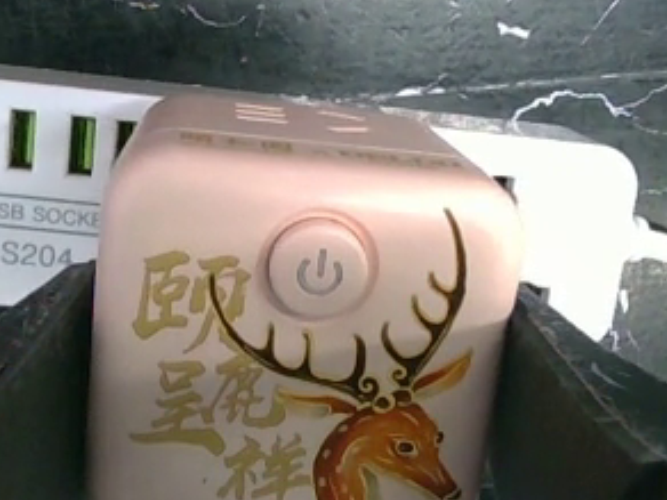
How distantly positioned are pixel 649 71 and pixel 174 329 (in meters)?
0.16

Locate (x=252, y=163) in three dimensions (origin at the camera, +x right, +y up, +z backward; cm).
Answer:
(-1.0, 1.1, -11.4)

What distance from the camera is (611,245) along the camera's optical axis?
203 millimetres

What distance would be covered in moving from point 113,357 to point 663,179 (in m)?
0.17

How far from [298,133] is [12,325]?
1.88 inches

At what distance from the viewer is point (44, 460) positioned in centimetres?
10.9

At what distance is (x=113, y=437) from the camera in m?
0.12

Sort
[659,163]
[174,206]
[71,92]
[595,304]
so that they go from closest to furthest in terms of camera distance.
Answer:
[174,206] → [71,92] → [595,304] → [659,163]

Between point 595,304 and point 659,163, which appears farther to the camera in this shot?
point 659,163

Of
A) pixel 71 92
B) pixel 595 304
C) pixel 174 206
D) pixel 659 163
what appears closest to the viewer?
pixel 174 206

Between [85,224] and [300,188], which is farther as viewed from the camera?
[85,224]

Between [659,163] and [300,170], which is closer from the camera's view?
[300,170]

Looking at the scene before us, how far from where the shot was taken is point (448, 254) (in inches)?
4.64

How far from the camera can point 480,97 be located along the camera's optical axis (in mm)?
221

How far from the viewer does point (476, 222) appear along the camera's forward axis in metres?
0.12

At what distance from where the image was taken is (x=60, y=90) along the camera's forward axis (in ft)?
0.59

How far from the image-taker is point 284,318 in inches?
4.63

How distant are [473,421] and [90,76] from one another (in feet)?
0.40

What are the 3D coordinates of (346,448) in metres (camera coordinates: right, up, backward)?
(0.002, -0.027, -0.124)

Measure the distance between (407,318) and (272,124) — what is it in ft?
0.12

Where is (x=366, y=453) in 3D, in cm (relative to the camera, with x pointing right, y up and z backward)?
(0.4, -2.8, -12.4)

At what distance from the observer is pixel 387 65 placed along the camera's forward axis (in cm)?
21.6

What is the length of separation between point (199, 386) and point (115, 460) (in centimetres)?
1.5
